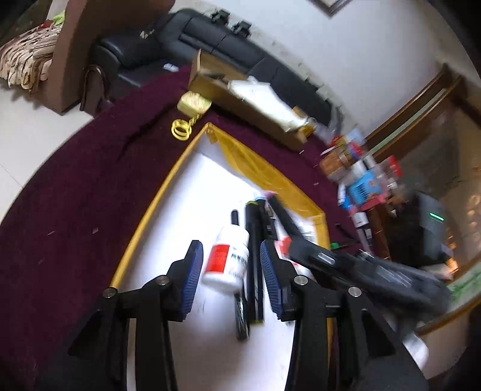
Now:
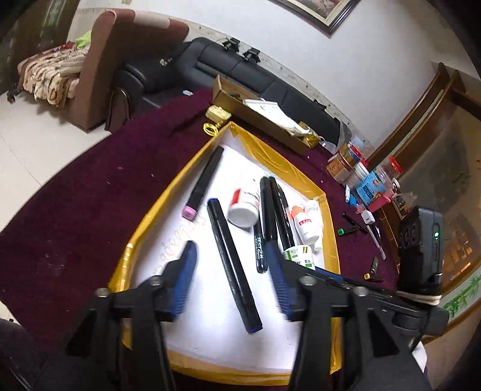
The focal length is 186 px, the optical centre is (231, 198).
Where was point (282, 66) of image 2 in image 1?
[274, 42]
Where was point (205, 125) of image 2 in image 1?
[174, 123]
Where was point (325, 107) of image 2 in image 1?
[317, 88]
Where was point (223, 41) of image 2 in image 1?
[211, 13]
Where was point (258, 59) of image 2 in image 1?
[249, 33]
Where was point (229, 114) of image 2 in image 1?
[208, 104]
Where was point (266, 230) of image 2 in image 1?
[250, 288]
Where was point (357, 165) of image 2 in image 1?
[355, 165]
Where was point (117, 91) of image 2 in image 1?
[92, 69]
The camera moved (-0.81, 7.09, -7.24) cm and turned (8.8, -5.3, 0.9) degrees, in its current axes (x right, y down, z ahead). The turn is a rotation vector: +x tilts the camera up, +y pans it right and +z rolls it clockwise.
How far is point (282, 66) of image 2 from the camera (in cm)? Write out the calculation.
In image 1: (274, 42)
Lens distortion: too large to triangulate
Depth by eye: about 131.1 cm
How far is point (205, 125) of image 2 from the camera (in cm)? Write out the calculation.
In image 1: (174, 123)
Lens distortion: too large to triangulate
Depth by eye: about 32.2 cm
